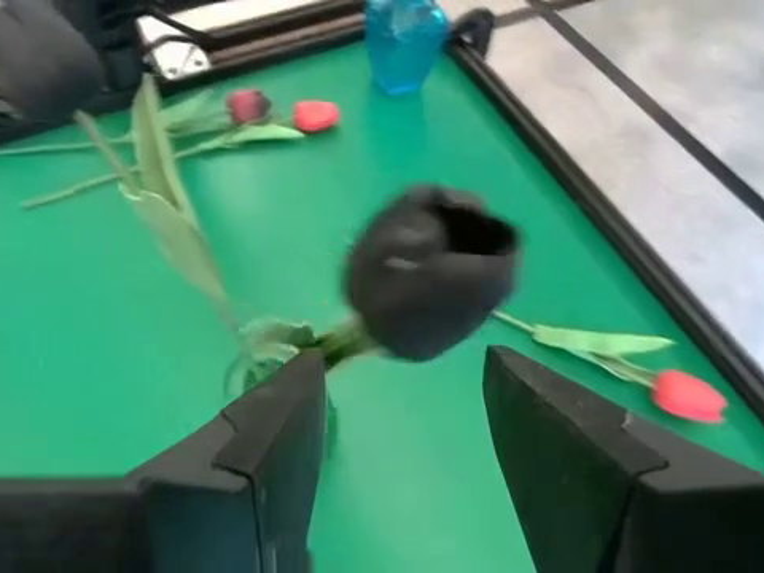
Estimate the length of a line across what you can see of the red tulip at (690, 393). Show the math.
True size ≈ 3.2 cm
Edge pixels: (683, 416), (696, 377)
Size in the image = √((696 − 683)² + (416 − 377)²) = 41 px
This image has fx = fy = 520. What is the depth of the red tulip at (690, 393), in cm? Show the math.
Depth = focal length × true size / size in the image = 520 × 3.2 / 41 = 40.6 cm
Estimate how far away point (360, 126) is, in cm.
57.7
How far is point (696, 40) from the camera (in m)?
2.09
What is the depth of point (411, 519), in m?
0.38
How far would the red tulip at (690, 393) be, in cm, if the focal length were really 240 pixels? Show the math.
Depth = focal length × true size / size in the image = 240 × 3.2 / 41 = 18.7 cm
